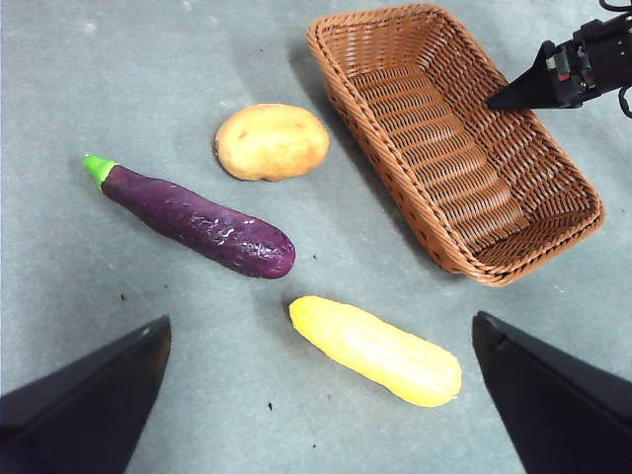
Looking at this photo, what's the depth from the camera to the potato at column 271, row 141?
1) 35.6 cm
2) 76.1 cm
1
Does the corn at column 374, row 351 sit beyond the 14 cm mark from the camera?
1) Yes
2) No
1
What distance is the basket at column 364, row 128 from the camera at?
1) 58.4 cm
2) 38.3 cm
2
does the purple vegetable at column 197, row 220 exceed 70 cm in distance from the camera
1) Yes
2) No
2
